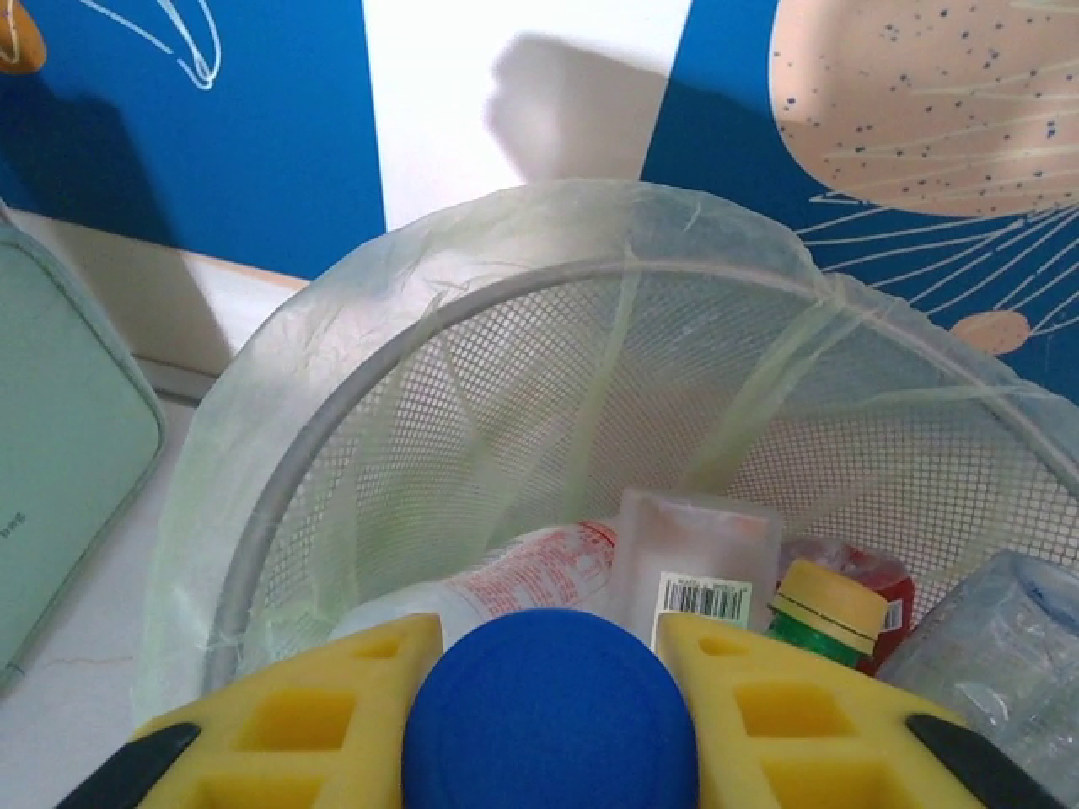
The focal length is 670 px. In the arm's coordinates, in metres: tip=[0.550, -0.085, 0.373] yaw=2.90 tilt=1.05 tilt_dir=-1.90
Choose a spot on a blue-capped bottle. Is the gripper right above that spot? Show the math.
Blue-capped bottle: pixel (548, 725)
Going straight down, the gripper lands at: (551, 650)
Error right in the picture: about -0.003 m
Error up in the picture: about -0.013 m
Picture right, in the arm's axes = (cos(yaw), sin(yaw)) = (cos(2.90), sin(2.90)) = (-0.971, 0.239)
Picture up, in the arm's axes = (-sin(yaw), cos(yaw)) = (-0.239, -0.971)
Move = error right * picture right + error up * picture up = -0.003 * (-0.971, 0.239) + (-0.013) * (-0.239, -0.971) = (0.006, 0.012) m
Target = tip + move = (0.550, -0.085) + (0.006, 0.012) = (0.556, -0.073) m
Length of the move = sqrt(0.006^2 + 0.012^2) = 0.013 m
Lined up (within 0.02 m)? 0.013 < 0.02, so yes
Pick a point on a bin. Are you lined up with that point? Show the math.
Bin: pixel (506, 422)
Going straight down, the gripper lands at: (551, 650)
Error right in the picture: about 0.003 m
Error up in the picture: about 0.125 m
Picture right, in the arm's axes = (cos(yaw), sin(yaw)) = (cos(2.90), sin(2.90)) = (-0.971, 0.239)
Picture up, in the arm's axes = (-sin(yaw), cos(yaw)) = (-0.239, -0.971)
Move = error right * picture right + error up * picture up = 0.003 * (-0.971, 0.239) + 0.125 * (-0.239, -0.971) = (-0.033, -0.121) m
Target = tip + move = (0.550, -0.085) + (-0.033, -0.121) = (0.517, -0.206) m
Length of the move = sqrt((-0.033)^2 + (-0.121)^2) = 0.125 m
Lined up (within 0.02 m)? 0.125 >= 0.02, so no
